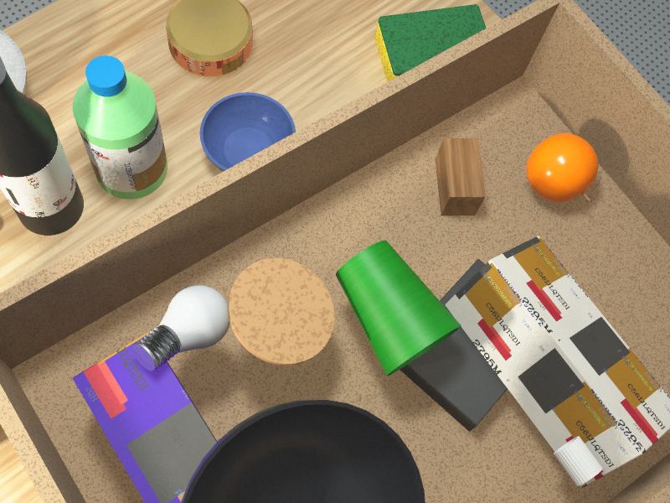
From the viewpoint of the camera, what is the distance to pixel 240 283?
666 mm

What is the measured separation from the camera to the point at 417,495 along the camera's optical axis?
601 millimetres

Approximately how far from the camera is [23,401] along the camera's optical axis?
677mm

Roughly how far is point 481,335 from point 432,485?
5.25 inches

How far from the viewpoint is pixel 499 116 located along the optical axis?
0.869 meters

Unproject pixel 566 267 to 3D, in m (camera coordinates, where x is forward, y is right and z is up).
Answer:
(0.811, 0.220, -0.015)

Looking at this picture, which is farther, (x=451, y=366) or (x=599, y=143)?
(x=599, y=143)

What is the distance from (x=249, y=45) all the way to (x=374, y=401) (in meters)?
0.375

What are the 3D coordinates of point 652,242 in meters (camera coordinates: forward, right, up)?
(0.829, 0.309, 0.009)

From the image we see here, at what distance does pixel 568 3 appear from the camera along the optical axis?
0.784 meters

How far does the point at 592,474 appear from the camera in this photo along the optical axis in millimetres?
663

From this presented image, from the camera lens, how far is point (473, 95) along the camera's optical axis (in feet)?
2.792

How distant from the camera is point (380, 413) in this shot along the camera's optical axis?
74.1 cm

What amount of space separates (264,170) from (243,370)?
177 millimetres

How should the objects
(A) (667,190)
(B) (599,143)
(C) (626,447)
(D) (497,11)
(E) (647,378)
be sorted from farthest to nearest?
(D) (497,11), (B) (599,143), (A) (667,190), (E) (647,378), (C) (626,447)

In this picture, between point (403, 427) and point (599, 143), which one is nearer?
point (403, 427)

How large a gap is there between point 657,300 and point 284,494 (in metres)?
0.409
